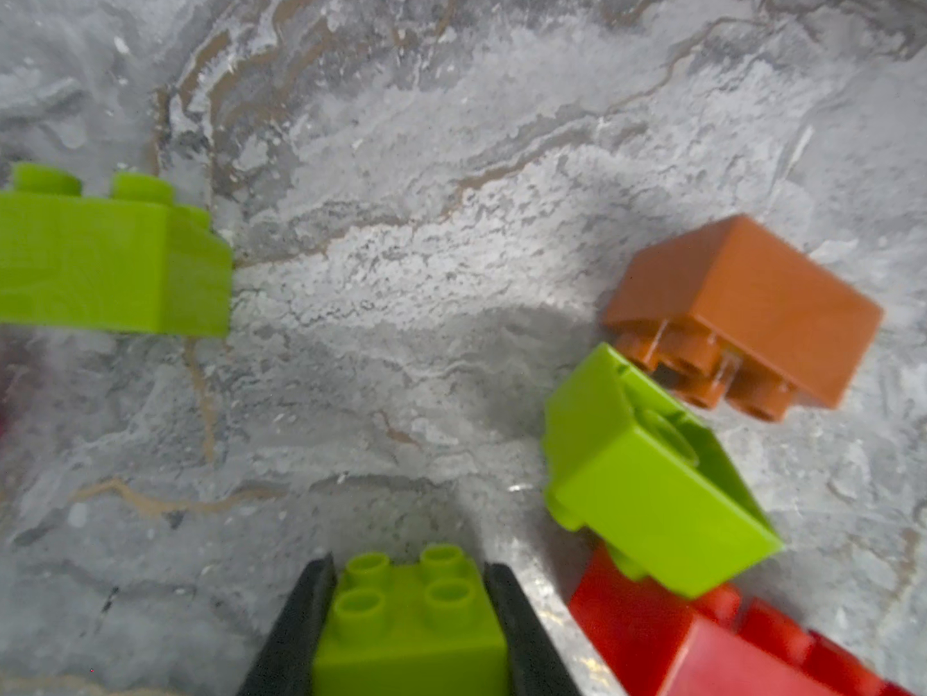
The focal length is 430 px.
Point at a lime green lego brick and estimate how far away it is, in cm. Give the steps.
Location: (411, 654)
Edge pixels: (317, 648), (506, 648)
Size in pixels = 506 - 317 = 189 px
True size ≈ 3.2 cm
Distance from the camera = focal length · true size / size in pixels = 430 · 3.2 / 189 = 7.3 cm
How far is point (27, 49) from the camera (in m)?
0.10
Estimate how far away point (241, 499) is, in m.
0.10
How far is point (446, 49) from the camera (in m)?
0.10
